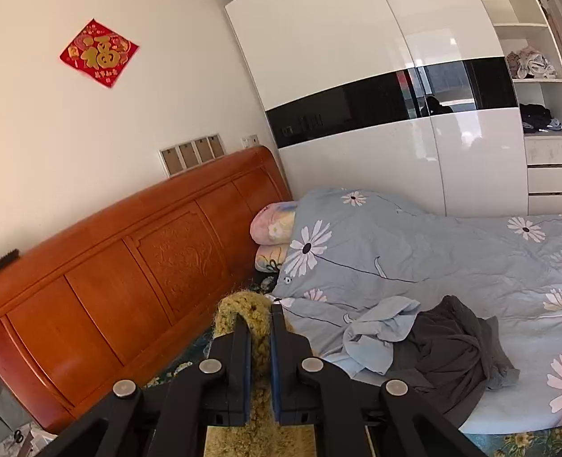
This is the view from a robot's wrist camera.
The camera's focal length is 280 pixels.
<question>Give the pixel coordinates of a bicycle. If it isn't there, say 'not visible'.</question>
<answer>not visible</answer>
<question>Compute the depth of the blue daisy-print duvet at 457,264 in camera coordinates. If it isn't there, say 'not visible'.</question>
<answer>As far as I can tell, the blue daisy-print duvet at 457,264 is 0.93 m from the camera.</answer>
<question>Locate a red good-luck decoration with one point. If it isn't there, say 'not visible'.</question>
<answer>99,52</answer>
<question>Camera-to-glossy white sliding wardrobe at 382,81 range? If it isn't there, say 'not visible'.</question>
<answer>From the viewpoint of this photo, the glossy white sliding wardrobe at 382,81 is 1.37 m away.</answer>
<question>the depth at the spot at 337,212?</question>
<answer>The spot at 337,212 is at a depth of 1.13 m.</answer>
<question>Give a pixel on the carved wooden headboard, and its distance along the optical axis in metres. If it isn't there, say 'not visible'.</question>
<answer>131,291, 0.86 m</answer>
